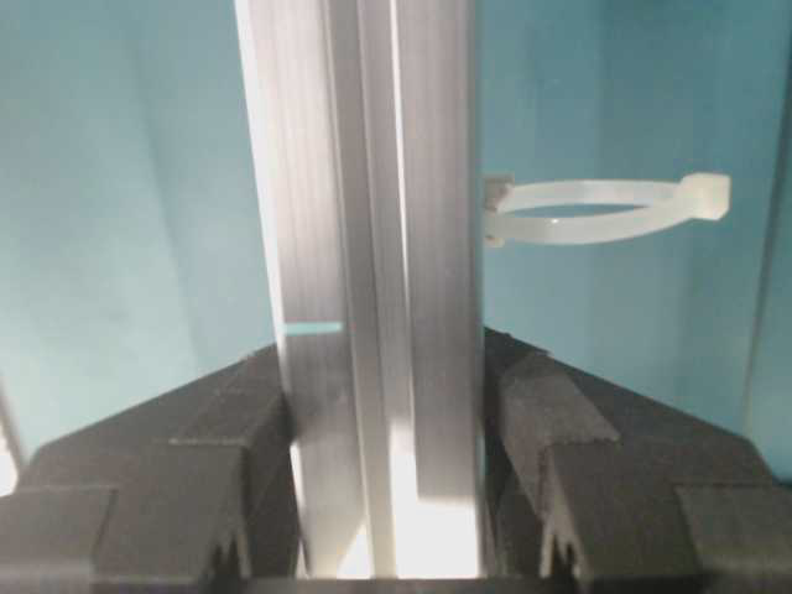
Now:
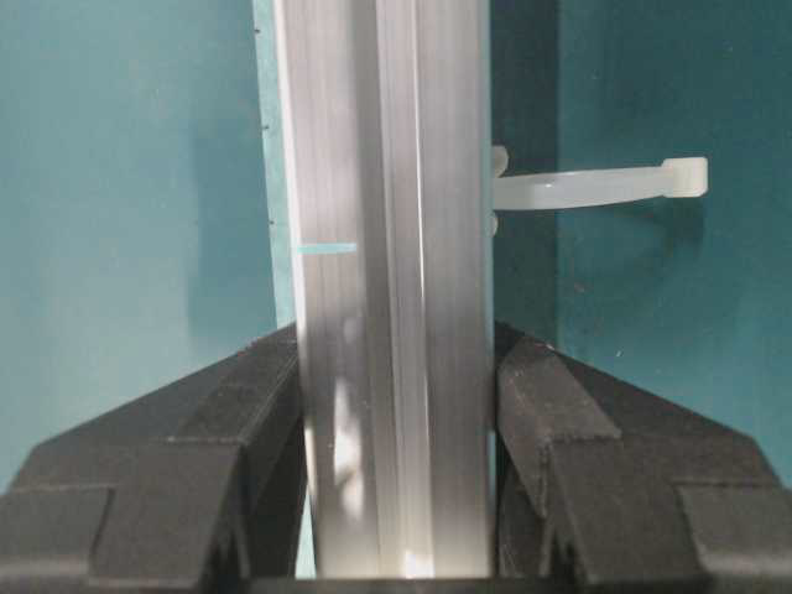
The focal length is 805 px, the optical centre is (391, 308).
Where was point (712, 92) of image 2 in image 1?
out of view
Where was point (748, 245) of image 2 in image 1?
[598, 54]
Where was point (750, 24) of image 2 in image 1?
out of view
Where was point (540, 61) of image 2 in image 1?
out of view
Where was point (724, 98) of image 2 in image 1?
out of view
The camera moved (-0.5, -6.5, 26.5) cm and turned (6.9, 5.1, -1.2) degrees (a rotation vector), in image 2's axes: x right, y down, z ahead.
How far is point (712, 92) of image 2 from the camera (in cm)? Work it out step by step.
Match in image 1: out of view, so can't triangulate
Depth ~ 16.4 cm
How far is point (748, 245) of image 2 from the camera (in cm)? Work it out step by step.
Match in image 1: (598, 54)
Lens distortion: small
Without the rotation = (598, 54) rotated by (-6.9, -5.1, 1.2) degrees = (522, 164)
Parallax in x = 522 - 748 = -226 px
Pixels from centre = 522 - 391 = 131 px
Depth = (focal length * move right - pixels from centre * move ahead) / parallax = (805 * (-0.5) - 131 * 26.5) / (-226) = (-402.5 - 3471.5) / (-226) = -3874 / (-226) = 17.1 cm
